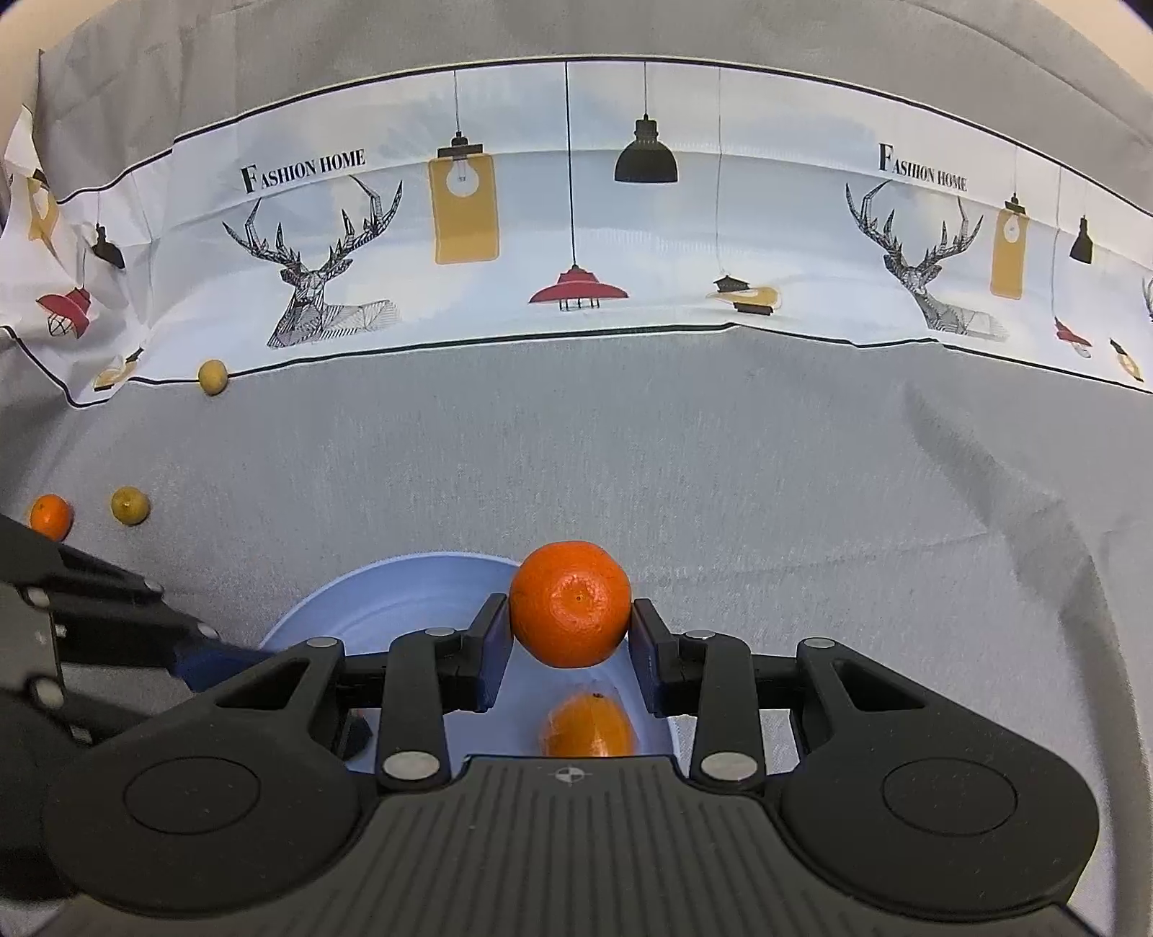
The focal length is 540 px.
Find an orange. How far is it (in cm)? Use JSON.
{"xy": [570, 597], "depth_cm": 13.2}
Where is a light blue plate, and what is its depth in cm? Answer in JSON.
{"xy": [386, 600], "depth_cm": 24.7}
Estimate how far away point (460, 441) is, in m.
0.331
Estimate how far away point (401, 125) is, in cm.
38.8
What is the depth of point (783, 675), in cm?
8.7
